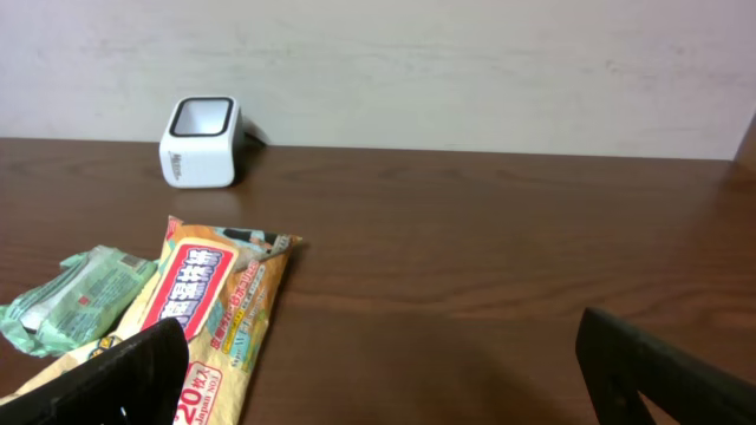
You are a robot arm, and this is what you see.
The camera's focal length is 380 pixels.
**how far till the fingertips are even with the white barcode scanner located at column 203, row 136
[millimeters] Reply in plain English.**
The forward offset of the white barcode scanner located at column 203, row 136 from the gripper's fingertips along the approach axis is 392 millimeters.

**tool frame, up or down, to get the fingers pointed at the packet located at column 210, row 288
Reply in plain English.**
In the gripper's frame, the vertical direction toward the packet located at column 210, row 288 is down.

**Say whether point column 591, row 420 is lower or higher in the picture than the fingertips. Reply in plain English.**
Point column 591, row 420 is lower in the picture.

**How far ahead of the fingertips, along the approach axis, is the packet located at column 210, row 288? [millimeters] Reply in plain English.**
Along the gripper's pointing direction, the packet located at column 210, row 288 lies ahead of the fingertips by 149 millimeters.

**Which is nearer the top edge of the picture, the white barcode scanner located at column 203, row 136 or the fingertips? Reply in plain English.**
The white barcode scanner located at column 203, row 136 is nearer the top of the picture than the fingertips.

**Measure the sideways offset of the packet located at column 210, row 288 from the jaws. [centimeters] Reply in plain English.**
The left/right gap between the gripper fingers and the packet located at column 210, row 288 measures 11.6 centimeters left.

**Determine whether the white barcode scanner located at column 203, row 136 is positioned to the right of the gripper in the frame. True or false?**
false

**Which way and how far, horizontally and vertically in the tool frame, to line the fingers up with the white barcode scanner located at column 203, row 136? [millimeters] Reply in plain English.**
The in-plane displacement from the gripper axis to the white barcode scanner located at column 203, row 136 amounts to 213 millimeters left and 40 millimeters down.

